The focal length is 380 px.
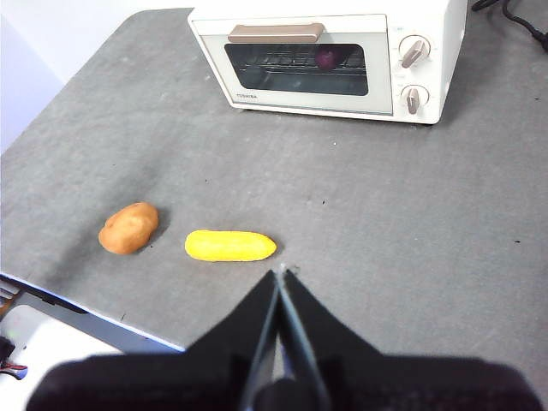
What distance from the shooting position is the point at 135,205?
23.96 inches

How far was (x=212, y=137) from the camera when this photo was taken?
71.8cm

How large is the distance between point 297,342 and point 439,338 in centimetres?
39.4

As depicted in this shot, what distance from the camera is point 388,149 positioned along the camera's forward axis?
59.1cm

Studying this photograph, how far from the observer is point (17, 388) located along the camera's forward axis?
532 mm

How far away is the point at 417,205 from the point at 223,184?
308 millimetres

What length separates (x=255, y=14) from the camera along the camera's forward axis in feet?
1.708

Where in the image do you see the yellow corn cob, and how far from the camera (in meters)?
(229, 245), 0.527 meters

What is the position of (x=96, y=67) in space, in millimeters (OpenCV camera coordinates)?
(-466, -347, 980)

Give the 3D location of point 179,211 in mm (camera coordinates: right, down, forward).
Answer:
(-167, 12, 637)

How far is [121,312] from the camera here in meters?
0.558

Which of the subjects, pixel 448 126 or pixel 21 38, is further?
pixel 21 38

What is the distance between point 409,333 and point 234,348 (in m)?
0.408

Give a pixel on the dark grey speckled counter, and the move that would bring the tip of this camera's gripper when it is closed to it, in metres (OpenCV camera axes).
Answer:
(385, 206), offset (0.145, -0.026, 0.414)

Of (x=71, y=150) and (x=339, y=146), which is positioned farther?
(x=71, y=150)

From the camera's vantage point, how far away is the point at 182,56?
901mm

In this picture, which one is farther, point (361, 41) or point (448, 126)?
point (448, 126)

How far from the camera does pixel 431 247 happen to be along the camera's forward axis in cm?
48.7

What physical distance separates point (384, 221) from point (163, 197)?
37.4cm
